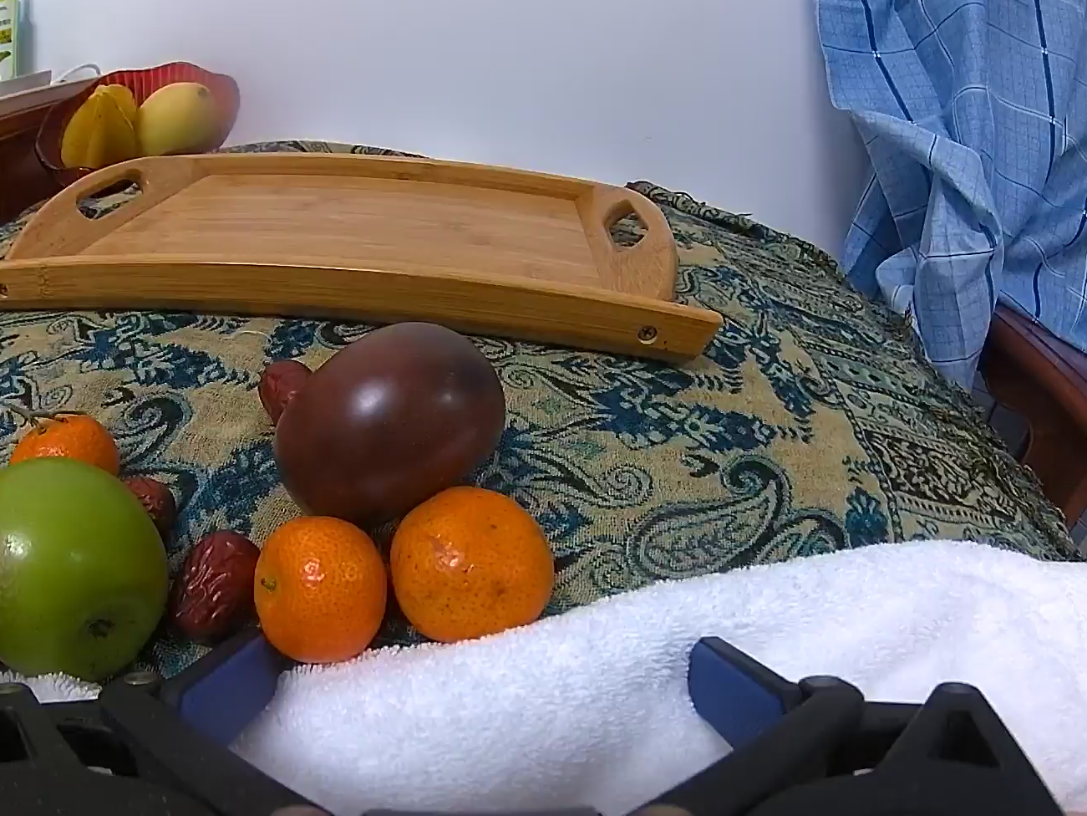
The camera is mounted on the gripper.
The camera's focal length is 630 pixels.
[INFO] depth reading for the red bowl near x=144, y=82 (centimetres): 52.0
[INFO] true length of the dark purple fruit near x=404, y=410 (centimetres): 6.3
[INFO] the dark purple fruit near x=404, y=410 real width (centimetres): 4.5
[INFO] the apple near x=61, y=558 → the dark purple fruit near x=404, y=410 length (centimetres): 8.8
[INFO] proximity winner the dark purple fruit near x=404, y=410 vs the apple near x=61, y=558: apple
